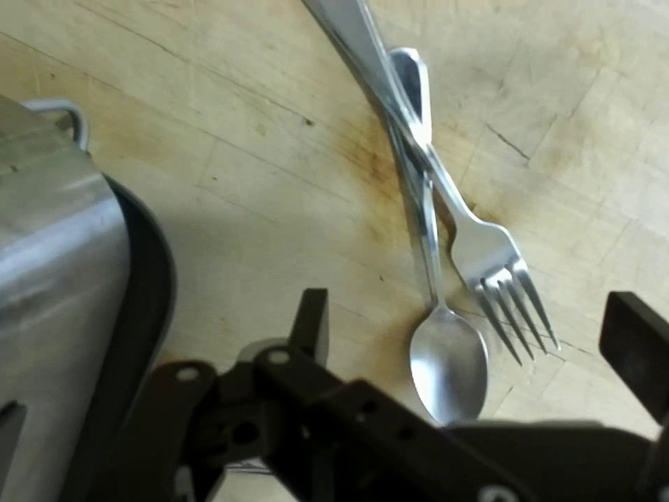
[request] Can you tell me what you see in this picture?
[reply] A metal fork lies across a metal spoon on a worn wooden surface, with a shiny metal object with a dark edge on the left and my gripper at the bottom.
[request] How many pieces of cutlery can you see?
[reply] I can see two pieces of cutlery.
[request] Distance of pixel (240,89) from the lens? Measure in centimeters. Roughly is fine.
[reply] ~21 centimetres
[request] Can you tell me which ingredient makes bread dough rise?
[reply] Yeast
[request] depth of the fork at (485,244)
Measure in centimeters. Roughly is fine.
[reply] ~22 centimetres
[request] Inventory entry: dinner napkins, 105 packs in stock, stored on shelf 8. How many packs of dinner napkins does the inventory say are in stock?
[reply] 105 packs
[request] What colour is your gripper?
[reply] My gripper is black.
